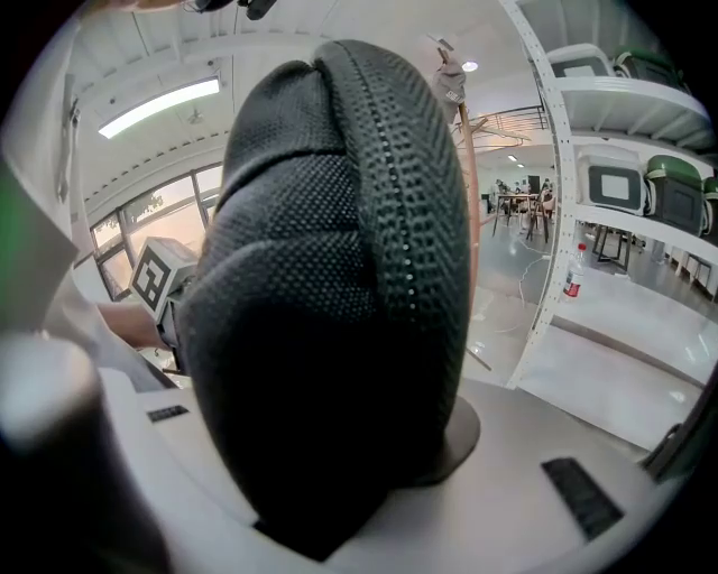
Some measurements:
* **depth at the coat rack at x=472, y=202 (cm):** 60
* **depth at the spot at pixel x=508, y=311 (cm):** 111
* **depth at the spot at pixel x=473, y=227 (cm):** 63
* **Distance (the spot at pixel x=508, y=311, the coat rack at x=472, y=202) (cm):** 108
